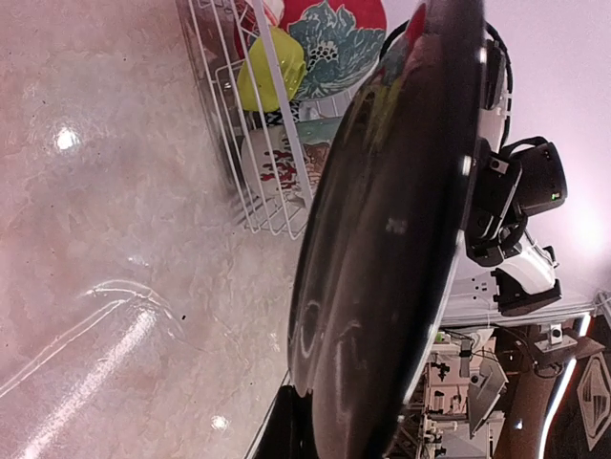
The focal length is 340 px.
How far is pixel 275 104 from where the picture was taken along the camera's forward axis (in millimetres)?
359

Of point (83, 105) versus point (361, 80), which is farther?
point (361, 80)

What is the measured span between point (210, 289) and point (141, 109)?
20.4 centimetres

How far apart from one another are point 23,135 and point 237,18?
24.7 cm

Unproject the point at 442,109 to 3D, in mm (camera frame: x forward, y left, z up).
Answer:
(49, -22, 19)

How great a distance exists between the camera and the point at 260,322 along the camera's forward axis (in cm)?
44.9

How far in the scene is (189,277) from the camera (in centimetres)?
33.3

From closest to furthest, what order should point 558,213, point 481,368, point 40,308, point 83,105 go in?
point 40,308
point 83,105
point 558,213
point 481,368

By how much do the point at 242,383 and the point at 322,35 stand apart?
0.473 metres

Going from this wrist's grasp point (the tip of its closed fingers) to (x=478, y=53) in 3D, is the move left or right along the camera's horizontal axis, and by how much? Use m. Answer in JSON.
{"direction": "right", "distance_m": 0.029}

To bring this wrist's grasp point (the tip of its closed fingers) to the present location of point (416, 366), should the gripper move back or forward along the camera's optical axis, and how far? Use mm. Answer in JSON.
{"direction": "back", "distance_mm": 45}

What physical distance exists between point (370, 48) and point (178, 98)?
25.5 centimetres

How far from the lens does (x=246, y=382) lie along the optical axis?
401 mm

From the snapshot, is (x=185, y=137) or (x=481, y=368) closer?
(x=185, y=137)

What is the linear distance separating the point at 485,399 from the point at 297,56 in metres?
0.969

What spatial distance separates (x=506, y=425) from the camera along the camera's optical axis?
3.337m

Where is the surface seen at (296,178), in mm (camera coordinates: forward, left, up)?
(384, 12, 59)

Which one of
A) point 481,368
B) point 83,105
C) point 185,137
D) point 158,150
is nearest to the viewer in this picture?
point 83,105

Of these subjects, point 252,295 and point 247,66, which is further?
point 252,295

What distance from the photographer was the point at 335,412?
0.190ft

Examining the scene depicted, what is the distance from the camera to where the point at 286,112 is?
0.326 meters

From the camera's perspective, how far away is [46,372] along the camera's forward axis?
0.571 feet

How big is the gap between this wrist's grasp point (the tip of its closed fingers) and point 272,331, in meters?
0.398

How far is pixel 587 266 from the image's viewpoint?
0.666 m

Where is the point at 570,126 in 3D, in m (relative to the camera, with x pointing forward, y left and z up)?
(0.555, -0.576, 0.226)

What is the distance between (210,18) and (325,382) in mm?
479

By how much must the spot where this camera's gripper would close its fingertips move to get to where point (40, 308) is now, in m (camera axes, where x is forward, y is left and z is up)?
(0.086, 0.187, -0.004)
